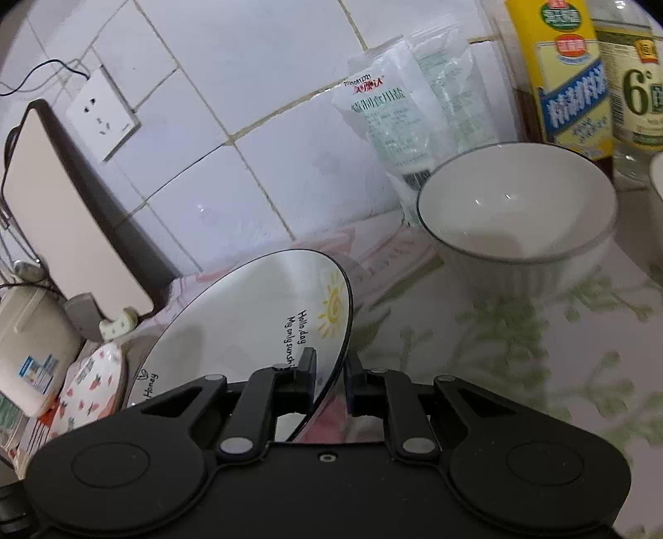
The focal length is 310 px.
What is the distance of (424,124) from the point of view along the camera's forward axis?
0.20 metres

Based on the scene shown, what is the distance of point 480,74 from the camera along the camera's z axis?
17.7 centimetres

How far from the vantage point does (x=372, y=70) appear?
0.621ft

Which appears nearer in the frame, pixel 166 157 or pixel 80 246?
pixel 166 157

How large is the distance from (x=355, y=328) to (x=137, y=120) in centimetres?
31.0

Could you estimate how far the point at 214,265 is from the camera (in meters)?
0.40

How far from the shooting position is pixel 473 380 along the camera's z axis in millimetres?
144

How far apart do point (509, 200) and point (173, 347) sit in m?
0.28

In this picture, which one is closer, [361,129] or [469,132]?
[469,132]

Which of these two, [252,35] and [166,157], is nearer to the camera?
[252,35]

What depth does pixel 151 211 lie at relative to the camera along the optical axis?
343mm

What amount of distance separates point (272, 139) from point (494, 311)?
0.786 feet

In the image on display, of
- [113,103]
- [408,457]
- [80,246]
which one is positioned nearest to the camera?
[408,457]

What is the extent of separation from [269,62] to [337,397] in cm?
26.7

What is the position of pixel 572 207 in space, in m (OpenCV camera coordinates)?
(0.152, -0.050, 0.143)

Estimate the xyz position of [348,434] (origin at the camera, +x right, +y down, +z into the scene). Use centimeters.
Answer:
(1.1, 8.0, 15.7)

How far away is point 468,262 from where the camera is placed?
0.13 meters

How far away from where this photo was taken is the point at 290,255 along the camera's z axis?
23.9cm

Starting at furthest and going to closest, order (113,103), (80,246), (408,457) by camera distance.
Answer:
1. (80,246)
2. (113,103)
3. (408,457)

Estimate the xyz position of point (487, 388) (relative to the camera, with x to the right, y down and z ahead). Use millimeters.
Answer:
(82, 51, 137)

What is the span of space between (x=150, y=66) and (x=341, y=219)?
10.39 inches

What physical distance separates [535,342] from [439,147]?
15.1cm

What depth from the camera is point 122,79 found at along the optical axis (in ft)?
0.71
